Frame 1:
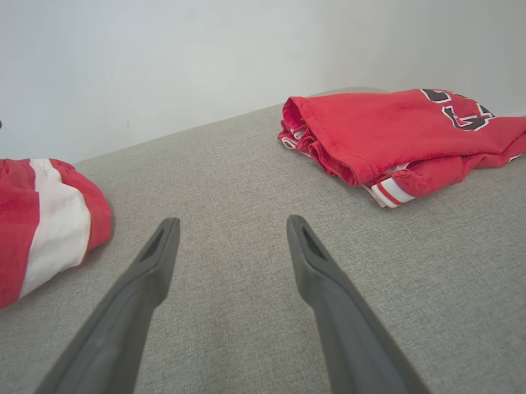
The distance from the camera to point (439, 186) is 0.214 metres.
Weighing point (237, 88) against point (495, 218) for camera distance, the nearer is point (495, 218).
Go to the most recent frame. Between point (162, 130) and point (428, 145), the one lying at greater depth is point (162, 130).
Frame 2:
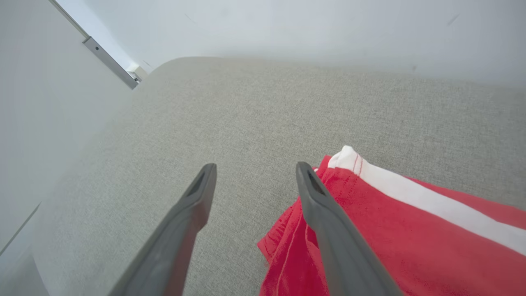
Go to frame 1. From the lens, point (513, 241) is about 0.189 metres away.
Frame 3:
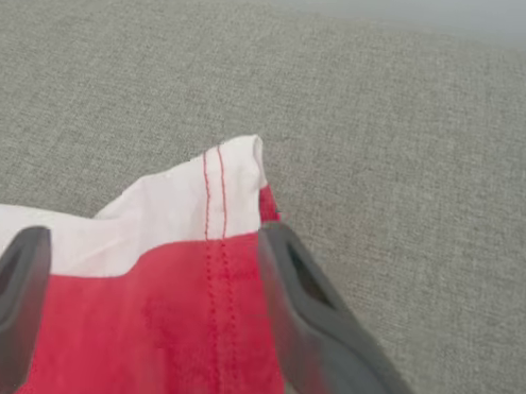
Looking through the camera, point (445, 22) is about 0.404 metres away.
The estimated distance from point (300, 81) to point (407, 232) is 0.084 metres.
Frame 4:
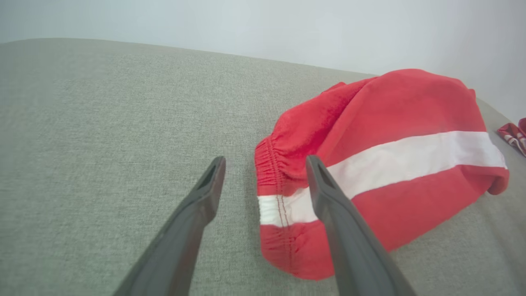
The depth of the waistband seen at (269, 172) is 0.133 metres.
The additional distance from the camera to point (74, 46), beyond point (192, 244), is 0.214 metres.
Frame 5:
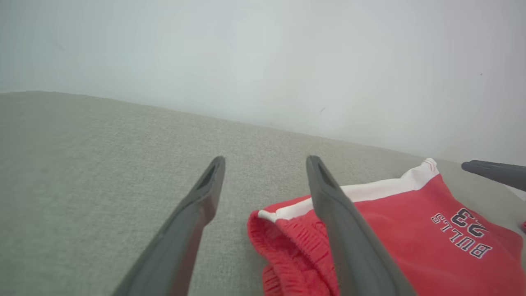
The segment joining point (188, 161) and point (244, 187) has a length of 0.075 metres.
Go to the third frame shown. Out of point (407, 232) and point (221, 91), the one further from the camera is point (221, 91).
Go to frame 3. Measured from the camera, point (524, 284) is 0.184 metres away.
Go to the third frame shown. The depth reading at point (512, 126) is 0.226 metres.
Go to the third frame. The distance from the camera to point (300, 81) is 0.237 metres.
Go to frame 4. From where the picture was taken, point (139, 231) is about 0.136 metres away.
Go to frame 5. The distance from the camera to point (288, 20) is 0.401 metres.
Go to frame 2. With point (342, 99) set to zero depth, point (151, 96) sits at 0.167 metres.
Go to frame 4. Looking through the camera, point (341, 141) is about 0.172 metres away.
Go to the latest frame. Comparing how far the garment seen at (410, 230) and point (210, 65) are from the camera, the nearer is the garment seen at (410, 230).
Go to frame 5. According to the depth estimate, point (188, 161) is 0.234 metres from the camera.
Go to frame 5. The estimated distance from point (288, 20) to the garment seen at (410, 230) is 0.420 metres.
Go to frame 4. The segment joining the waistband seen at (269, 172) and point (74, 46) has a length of 0.366 metres.
